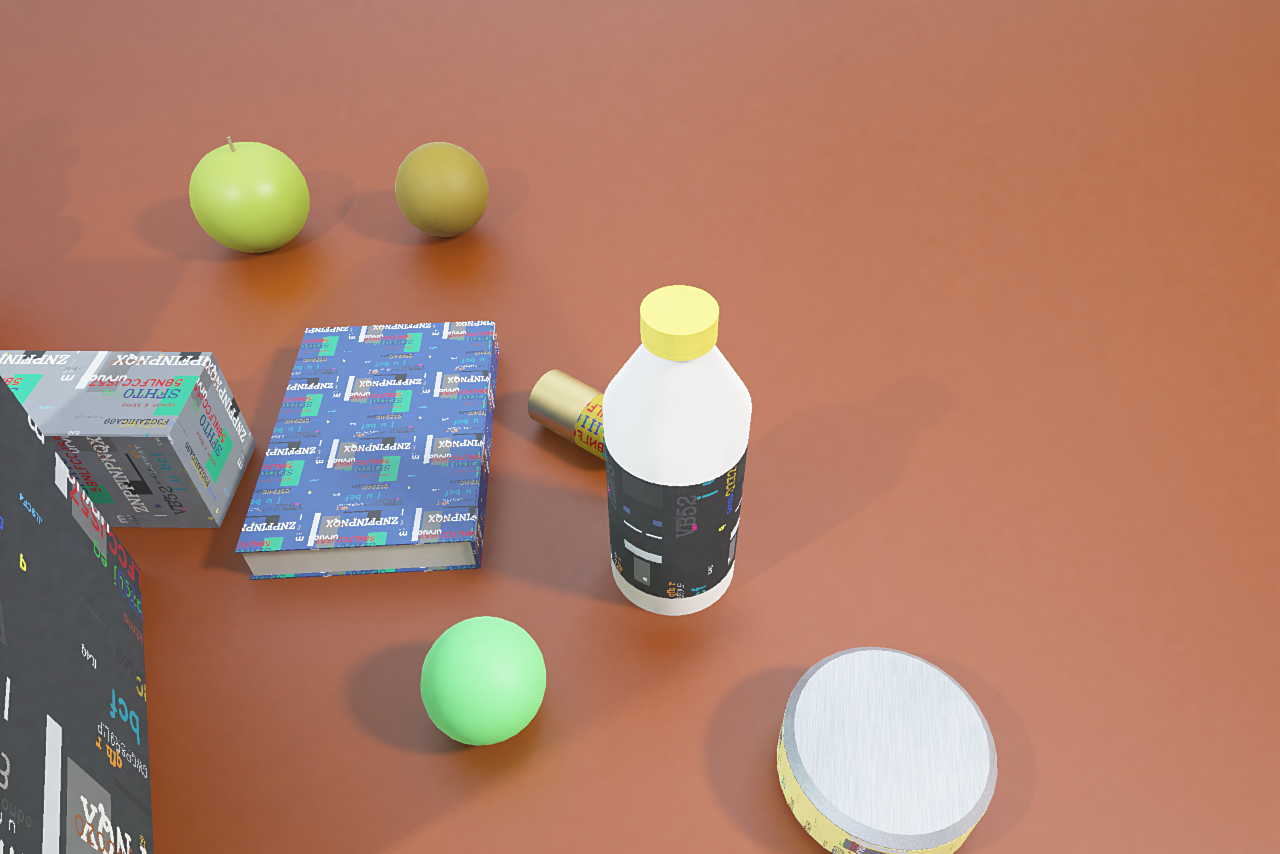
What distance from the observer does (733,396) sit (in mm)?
361

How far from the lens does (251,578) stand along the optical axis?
45.5cm

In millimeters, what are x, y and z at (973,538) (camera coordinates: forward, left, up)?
(469, -176, -59)

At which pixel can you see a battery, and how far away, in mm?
(569,410), 497 mm

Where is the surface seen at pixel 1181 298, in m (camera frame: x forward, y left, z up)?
(0.606, -0.368, 0.087)

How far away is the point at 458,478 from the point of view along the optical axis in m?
0.470

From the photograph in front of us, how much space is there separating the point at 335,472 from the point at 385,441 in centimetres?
3.1

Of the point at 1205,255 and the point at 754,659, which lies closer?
the point at 754,659

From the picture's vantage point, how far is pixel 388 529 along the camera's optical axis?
1.466 ft

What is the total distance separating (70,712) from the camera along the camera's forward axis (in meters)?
0.328

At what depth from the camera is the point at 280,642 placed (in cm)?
43.1

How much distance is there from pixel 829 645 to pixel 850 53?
26.07 inches

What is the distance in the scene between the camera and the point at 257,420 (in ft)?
1.755

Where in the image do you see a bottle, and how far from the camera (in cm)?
(675, 457), 35.5 cm

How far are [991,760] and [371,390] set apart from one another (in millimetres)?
370

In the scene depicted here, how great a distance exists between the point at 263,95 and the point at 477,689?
68.6cm

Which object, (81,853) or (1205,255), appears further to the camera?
(1205,255)

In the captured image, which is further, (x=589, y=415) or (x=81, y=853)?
(x=589, y=415)

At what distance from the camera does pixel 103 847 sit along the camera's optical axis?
320 mm
